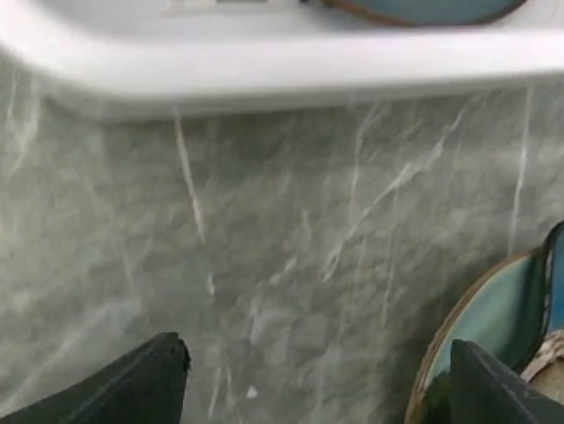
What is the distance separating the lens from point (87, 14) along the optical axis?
0.284 meters

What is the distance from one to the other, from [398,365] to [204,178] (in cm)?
14.2

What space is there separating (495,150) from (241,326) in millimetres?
179

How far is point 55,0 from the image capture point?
0.281m

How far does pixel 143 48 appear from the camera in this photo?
5.71 inches

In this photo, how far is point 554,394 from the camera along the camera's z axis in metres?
0.327

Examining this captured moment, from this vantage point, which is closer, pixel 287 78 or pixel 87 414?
pixel 87 414

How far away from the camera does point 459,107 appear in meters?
0.373

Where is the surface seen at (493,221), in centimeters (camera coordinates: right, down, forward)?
(12.2, 0.5, 37.5)

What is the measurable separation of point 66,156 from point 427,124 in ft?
0.611

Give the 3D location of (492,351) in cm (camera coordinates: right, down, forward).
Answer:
(10.4, 6.9, 31.6)

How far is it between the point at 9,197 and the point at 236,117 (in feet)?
0.352

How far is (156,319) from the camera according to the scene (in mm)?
308

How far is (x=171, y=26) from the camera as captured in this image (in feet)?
0.969

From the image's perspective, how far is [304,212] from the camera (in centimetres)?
33.7

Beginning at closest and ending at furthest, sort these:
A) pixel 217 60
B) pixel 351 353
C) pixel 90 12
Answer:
1. pixel 217 60
2. pixel 90 12
3. pixel 351 353

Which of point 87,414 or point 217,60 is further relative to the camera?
point 217,60

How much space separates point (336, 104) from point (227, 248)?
9.3cm

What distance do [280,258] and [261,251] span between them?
1.0cm

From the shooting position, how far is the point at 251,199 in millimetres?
328

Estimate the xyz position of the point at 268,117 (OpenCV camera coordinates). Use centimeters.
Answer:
(-0.6, -4.6, 33.4)

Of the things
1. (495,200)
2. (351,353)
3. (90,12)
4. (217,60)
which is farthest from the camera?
(495,200)

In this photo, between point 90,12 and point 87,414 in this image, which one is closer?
point 87,414
